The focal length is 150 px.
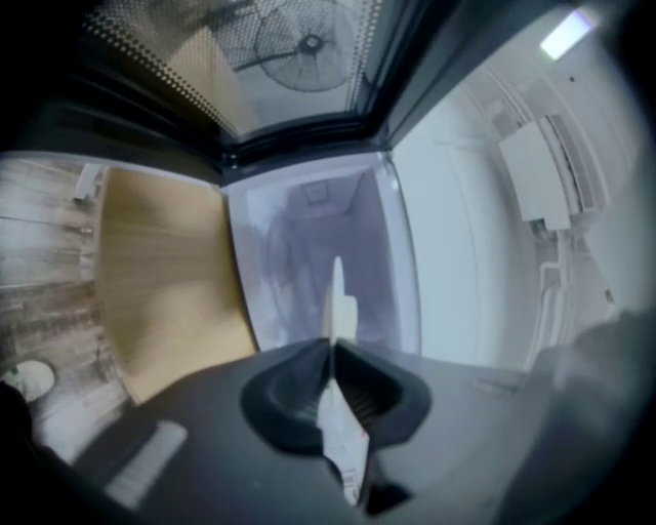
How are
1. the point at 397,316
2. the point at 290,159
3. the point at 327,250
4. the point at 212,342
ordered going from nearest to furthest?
the point at 212,342, the point at 290,159, the point at 397,316, the point at 327,250

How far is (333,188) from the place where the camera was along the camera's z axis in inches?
11.21

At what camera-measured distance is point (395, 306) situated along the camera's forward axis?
0.194 metres

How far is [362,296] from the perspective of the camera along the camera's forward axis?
43.9cm

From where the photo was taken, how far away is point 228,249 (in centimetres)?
18.8

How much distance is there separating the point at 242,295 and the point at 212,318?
0.065 metres

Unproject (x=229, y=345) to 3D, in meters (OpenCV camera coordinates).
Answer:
(-0.116, 0.097, 0.150)

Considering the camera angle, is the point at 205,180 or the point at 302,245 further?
the point at 302,245

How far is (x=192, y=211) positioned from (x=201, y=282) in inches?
3.04

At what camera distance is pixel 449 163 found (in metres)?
1.013

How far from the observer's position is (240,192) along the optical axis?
181 mm

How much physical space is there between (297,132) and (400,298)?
229 millimetres

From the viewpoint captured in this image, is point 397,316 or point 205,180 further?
point 397,316

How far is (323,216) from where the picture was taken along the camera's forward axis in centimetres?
43.1

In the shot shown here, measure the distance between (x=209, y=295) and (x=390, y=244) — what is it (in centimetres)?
21.9

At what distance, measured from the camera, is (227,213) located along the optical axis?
194 millimetres

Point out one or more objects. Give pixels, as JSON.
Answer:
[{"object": "plate", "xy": [334, 309]}]

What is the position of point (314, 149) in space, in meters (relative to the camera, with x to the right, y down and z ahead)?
(-0.017, -0.130, 0.155)
